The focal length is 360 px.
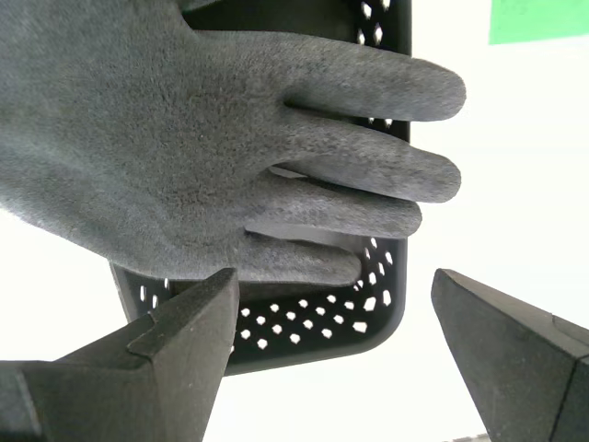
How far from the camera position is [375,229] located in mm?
140

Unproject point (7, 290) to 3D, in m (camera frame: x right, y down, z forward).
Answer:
(-0.194, 0.046, 0.240)

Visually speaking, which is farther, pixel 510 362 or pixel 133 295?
pixel 133 295

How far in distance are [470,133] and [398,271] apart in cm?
10.7

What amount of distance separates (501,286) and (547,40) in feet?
0.540

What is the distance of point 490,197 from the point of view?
24.1cm

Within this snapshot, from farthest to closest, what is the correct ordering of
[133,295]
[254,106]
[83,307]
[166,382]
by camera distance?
1. [83,307]
2. [133,295]
3. [254,106]
4. [166,382]

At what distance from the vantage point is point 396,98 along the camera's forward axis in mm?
122

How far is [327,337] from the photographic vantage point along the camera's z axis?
0.703ft

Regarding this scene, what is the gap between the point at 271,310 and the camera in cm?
24.5

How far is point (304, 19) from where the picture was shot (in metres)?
0.191

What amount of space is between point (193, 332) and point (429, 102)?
0.106 metres

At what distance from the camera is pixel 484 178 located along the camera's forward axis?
9.29 inches

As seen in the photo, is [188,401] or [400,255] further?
[400,255]

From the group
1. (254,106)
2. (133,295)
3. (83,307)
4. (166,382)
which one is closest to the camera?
(166,382)

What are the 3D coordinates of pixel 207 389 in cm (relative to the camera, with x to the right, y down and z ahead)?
(-2.0, 3.7, 8.0)

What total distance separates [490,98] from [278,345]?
199 millimetres

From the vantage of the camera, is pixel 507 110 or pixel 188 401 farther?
pixel 507 110

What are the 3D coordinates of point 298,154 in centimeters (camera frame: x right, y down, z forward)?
(0.1, -2.3, 12.1)

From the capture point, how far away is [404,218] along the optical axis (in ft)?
0.455

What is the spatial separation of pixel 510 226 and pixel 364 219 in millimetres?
166

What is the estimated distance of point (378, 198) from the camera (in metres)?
0.138

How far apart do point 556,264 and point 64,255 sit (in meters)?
0.345
